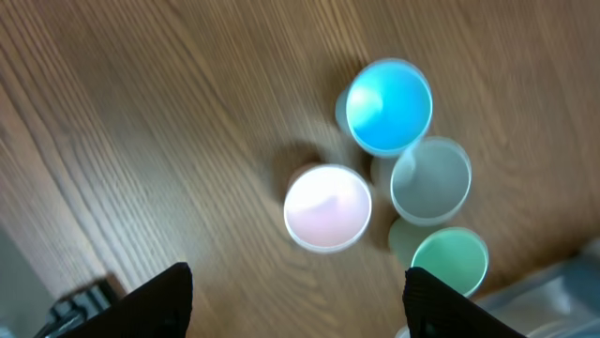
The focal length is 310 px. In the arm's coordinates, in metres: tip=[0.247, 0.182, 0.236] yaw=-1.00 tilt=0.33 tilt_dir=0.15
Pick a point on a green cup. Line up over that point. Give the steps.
Green cup: at (446, 250)
Where the gripper would land: (269, 165)
Offset right in the picture ≈ 0.196 m
Offset up in the picture ≈ -0.093 m
Picture right, in the arm's axes = (cos(yaw), sin(yaw)) = (cos(-1.00), sin(-1.00)) = (0.540, -0.841)
Picture up, in the arm's axes = (-sin(yaw), cos(yaw)) = (0.841, 0.540)
Move = offset right × picture right + offset up × picture up = 0.196 × (0.540, -0.841) + (-0.093) × (0.841, 0.540) = (0.028, -0.215) m
New position = tip + move = (0.247, 0.182) + (0.028, -0.215) = (0.275, -0.033) m
Length of the move = √(0.028² + (-0.215)²) = 0.217 m
Lined up before the move (within 0.02 m)? 0.217 ≥ 0.02, so no
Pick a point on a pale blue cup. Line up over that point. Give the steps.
Pale blue cup: at (384, 104)
Where the gripper would land: (269, 165)
Offset right in the picture ≈ 0.120 m
Offset up in the picture ≈ 0.066 m
Picture right, in the arm's axes = (cos(yaw), sin(yaw)) = (cos(-1.00), sin(-1.00)) = (0.540, -0.841)
Picture up, in the arm's axes = (-sin(yaw), cos(yaw)) = (0.841, 0.540)
Move = offset right × picture right + offset up × picture up = 0.120 × (0.540, -0.841) + 0.066 × (0.841, 0.540) = (0.120, -0.065) m
New position = tip + move = (0.247, 0.182) + (0.120, -0.065) = (0.367, 0.117) m
Length of the move = √(0.120² + (-0.065)²) = 0.136 m
Lined up before the move (within 0.02 m)? 0.136 ≥ 0.02, so no
